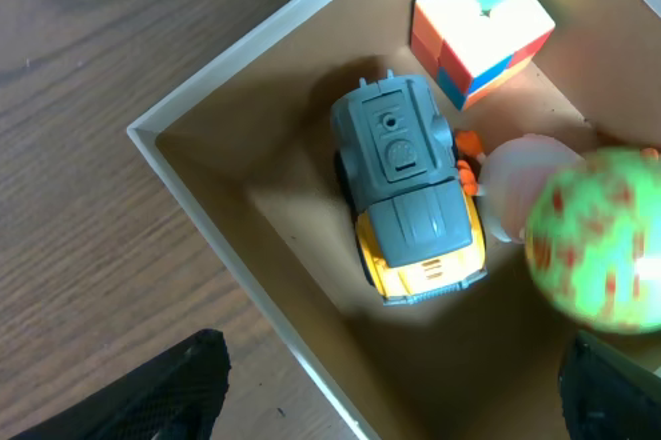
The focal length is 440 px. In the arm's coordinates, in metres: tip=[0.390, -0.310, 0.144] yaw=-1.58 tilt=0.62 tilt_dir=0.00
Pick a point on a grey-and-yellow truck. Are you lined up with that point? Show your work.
Grey-and-yellow truck: pixel (403, 187)
Where the gripper would land, going straight down: (385, 304)
Gap right in the image ≈ 0.008 m
Gap up in the image ≈ 0.052 m
Image right, in the arm's axes = (cos(yaw), sin(yaw)) = (cos(-1.58), sin(-1.58)) = (-0.009, -1.000)
Image up, in the arm's axes = (-sin(yaw), cos(yaw)) = (1.000, -0.009)
Move = gap right * image right + gap up * image up = 0.008 * (-0.009, -1.000) + 0.052 * (1.000, -0.009) = (0.052, -0.008) m
New position = tip + move = (0.390, -0.310) + (0.052, -0.008) = (0.442, -0.318) m
Length of the move = sqrt(0.052^2 + (-0.008)^2) = 0.053 m
Lined up (within 0.02 m)? 0.053 >= 0.02, so no
